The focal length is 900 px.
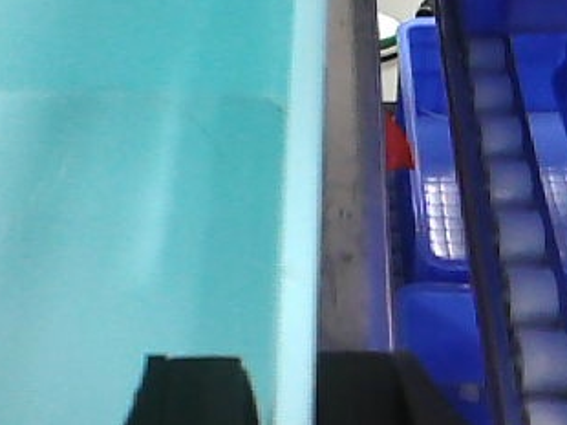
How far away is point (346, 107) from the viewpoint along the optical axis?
0.424 m

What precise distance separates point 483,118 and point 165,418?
1.519 feet

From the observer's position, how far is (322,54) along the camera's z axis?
0.518 ft

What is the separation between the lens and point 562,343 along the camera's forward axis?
0.444 metres

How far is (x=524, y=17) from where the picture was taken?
1.870ft

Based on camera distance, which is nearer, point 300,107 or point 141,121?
point 300,107

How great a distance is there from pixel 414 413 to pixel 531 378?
35.0 centimetres

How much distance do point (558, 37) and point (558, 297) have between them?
19.2 cm

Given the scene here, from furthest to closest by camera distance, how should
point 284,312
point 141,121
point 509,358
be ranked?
1. point 509,358
2. point 141,121
3. point 284,312

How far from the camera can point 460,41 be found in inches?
22.66

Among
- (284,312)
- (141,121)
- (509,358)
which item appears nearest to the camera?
(284,312)

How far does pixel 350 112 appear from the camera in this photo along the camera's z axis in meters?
0.421

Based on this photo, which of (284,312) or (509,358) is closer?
(284,312)

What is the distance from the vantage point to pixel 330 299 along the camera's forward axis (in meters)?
0.346

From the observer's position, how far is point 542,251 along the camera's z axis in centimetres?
47.8

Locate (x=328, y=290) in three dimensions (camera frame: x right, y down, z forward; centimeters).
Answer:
(1.7, 2.9, 34.7)

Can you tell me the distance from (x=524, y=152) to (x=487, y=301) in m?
0.106

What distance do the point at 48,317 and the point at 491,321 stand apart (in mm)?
288

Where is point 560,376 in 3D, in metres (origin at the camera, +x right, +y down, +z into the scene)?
(0.128, 0.076, 0.433)

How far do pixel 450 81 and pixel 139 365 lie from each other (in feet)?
1.267

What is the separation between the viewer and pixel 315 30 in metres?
0.160

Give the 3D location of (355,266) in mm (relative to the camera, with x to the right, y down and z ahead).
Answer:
(28, 21, 362)
